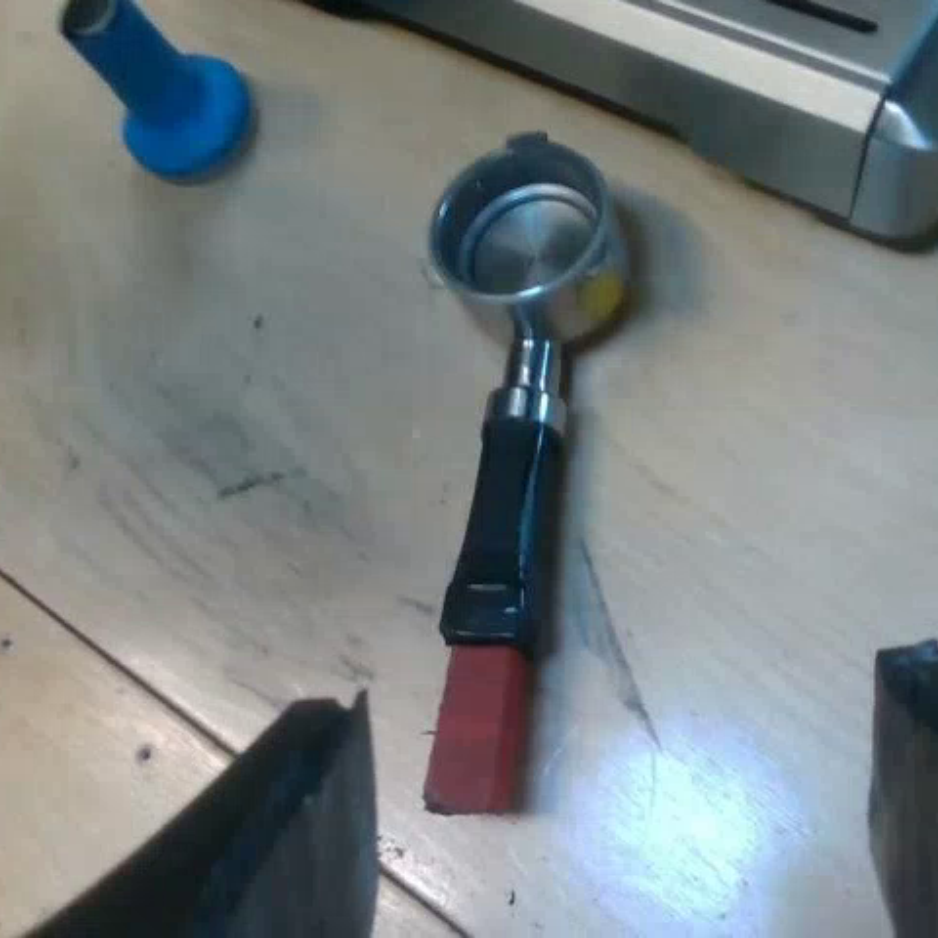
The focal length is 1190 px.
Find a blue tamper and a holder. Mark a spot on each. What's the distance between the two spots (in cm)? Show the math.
Blue tamper: pixel (174, 88), depth ≈ 43.1 cm
Holder: pixel (526, 239), depth ≈ 39.3 cm
Offset in the image plane ≈ 14.2 cm
Depth offset = 43.1 − 39.3 = 3.8 cm
Total distance = √(offset in the image plane² + depth offset²) = √(14.2² + 3.8²) = 14.7 cm
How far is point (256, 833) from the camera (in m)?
0.087
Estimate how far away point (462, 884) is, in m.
0.346
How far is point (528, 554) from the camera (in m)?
0.350
